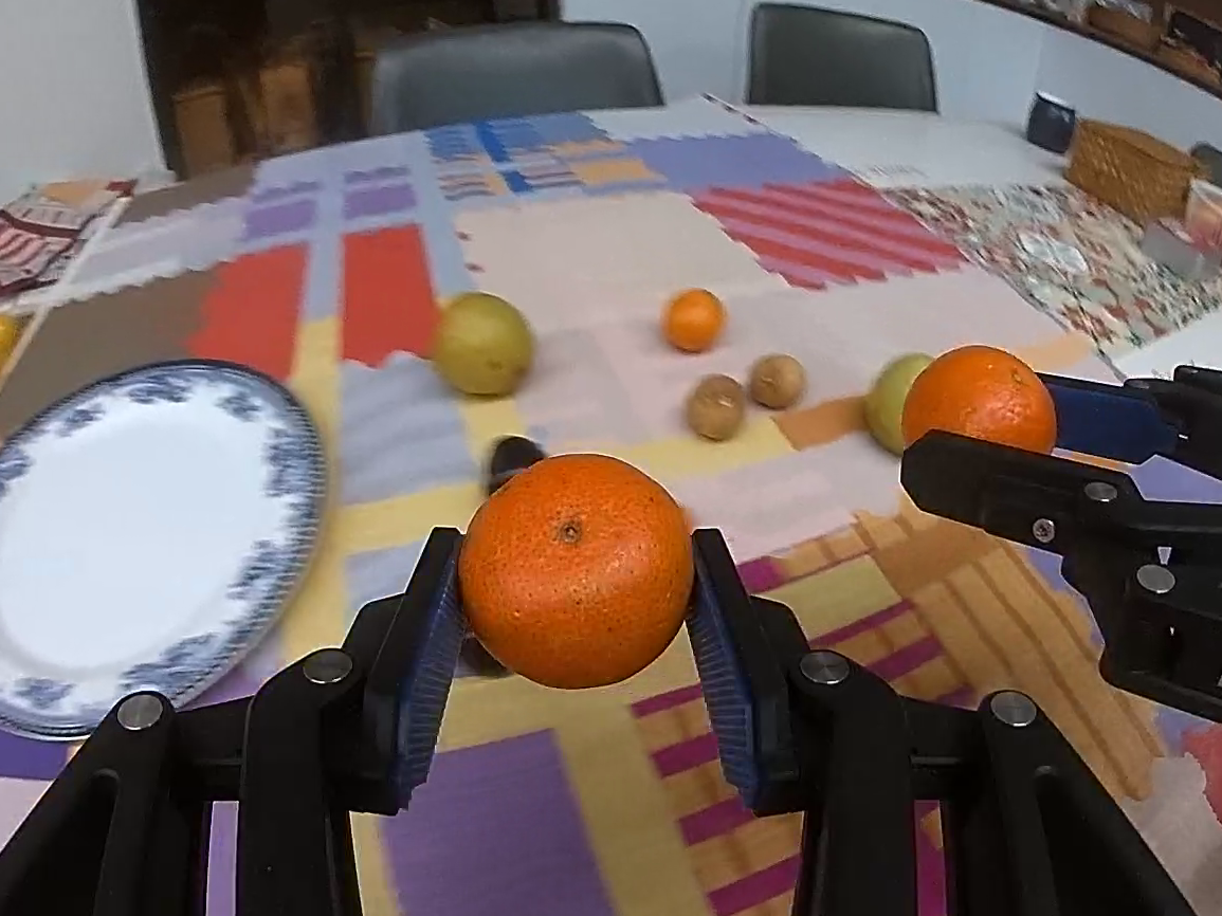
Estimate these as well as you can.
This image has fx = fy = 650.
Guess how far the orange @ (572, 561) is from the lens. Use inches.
3.8 in
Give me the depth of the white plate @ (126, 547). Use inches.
8.8 in
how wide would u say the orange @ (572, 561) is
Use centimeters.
3.8 cm
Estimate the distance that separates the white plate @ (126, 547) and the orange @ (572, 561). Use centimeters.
23.5 cm
